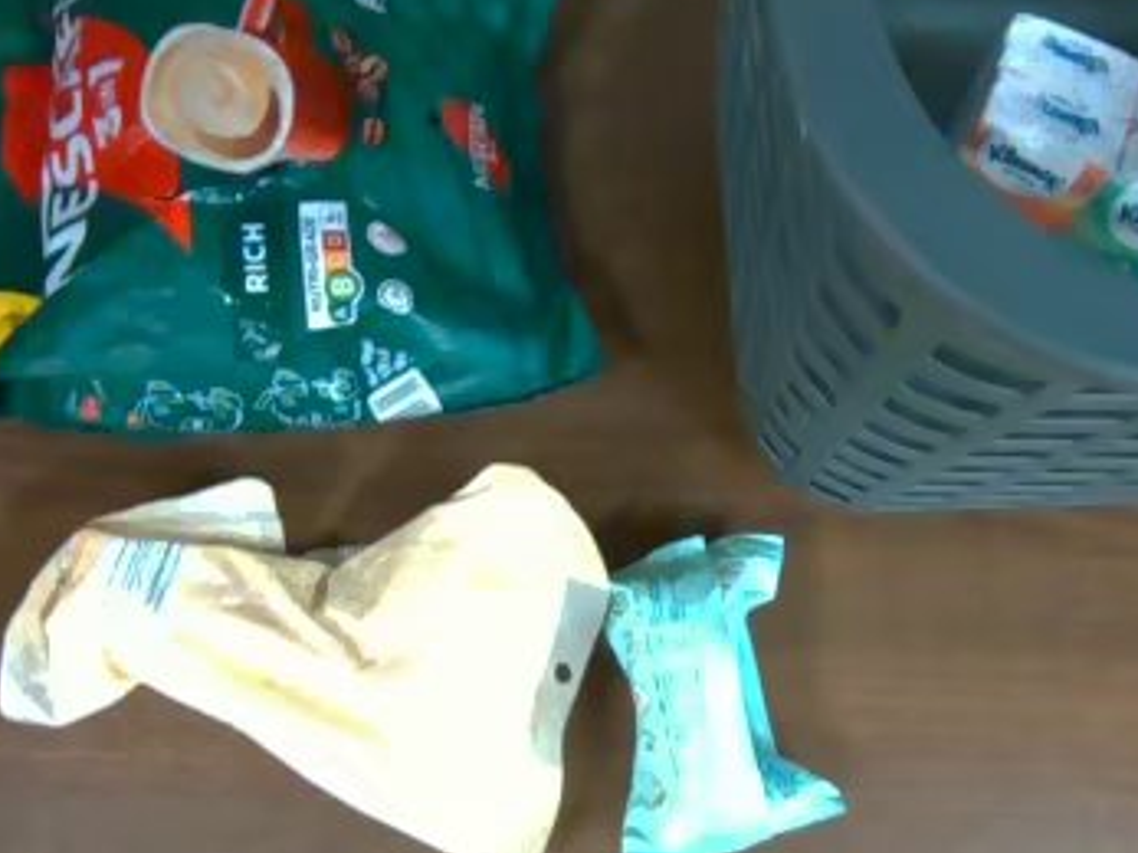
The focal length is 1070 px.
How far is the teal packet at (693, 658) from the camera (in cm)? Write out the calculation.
Actual size ≈ 11.4 cm
Opposite edges: (668, 547), (738, 851)
Apparent size = sqrt((738 - 668)^2 + (851 - 547)^2) = 312 px
Depth = focal length * actual size / apparent size = 1070 * 11.4 / 312 = 39.1 cm
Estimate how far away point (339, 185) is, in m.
0.377
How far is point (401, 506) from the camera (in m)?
0.426
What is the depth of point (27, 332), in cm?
36.3
